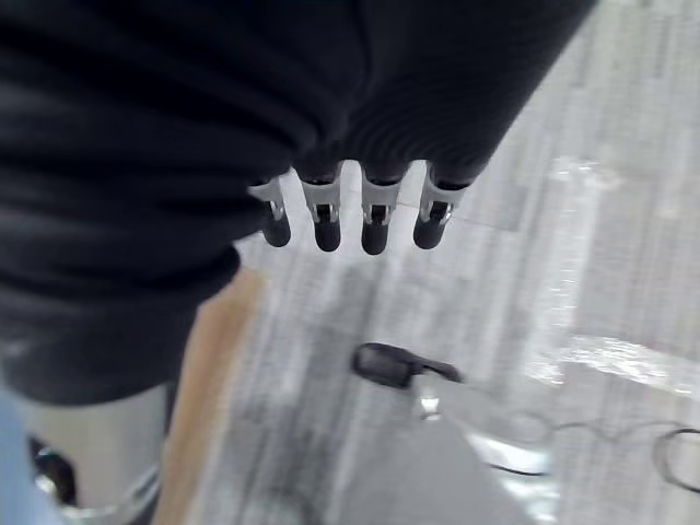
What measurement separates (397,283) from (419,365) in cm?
13.8

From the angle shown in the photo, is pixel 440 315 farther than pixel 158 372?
Yes

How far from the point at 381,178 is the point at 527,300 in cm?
54.9

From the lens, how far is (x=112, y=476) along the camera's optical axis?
8.1 centimetres

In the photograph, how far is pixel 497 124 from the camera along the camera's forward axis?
3.32 inches

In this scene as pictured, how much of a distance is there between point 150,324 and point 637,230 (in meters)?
0.74

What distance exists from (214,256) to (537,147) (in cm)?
68.0

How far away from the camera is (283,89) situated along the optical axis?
0.175 feet

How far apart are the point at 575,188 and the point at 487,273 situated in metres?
0.21

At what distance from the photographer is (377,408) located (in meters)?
0.57

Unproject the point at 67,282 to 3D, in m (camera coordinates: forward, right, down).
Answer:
(0.053, -0.041, 0.000)

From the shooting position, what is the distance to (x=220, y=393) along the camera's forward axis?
0.60 m

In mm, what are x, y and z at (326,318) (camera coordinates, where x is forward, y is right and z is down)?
(597, -12, 68)

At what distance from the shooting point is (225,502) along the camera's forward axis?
60.4 cm

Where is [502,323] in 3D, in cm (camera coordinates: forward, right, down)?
(56.9, 27.9, 7.2)

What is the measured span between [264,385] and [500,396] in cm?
39.4

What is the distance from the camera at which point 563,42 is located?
0.07 meters

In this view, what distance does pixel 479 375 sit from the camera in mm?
563

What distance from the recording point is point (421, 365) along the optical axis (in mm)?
550

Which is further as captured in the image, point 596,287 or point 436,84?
point 596,287
